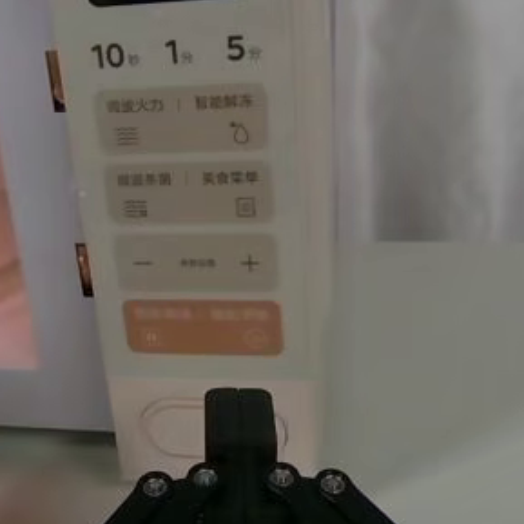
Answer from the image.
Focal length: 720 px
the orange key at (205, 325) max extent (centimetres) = 5.8
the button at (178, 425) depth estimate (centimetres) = 27.7
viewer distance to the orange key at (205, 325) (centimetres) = 26.0
